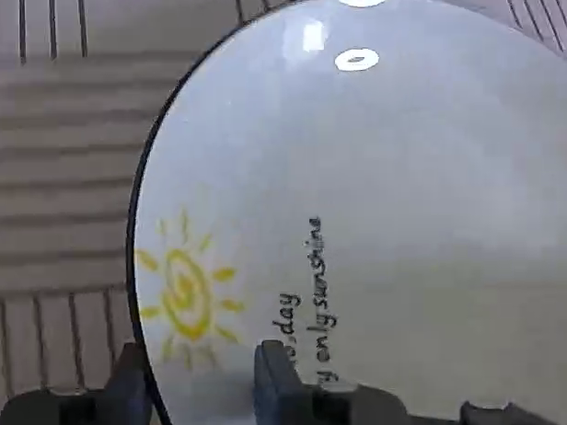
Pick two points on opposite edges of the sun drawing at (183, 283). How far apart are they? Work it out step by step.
Actual span ≈ 3.2 cm
Endpoints: (156, 226), (215, 351)
Span in pixels = √((215 − 156)² + (351 − 226)²) = 138 px
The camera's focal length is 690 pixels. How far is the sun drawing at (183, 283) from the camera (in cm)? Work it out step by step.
Depth = focal length × actual span ÷ span in pixels = 690 × 3.2 ÷ 138 = 16.0 cm
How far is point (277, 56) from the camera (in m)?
0.189
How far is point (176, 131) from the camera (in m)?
0.169
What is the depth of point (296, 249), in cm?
18.4
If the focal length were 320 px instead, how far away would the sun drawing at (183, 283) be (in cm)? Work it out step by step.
Depth = focal length × actual span ÷ span in pixels = 320 × 3.2 ÷ 138 = 7.4 cm
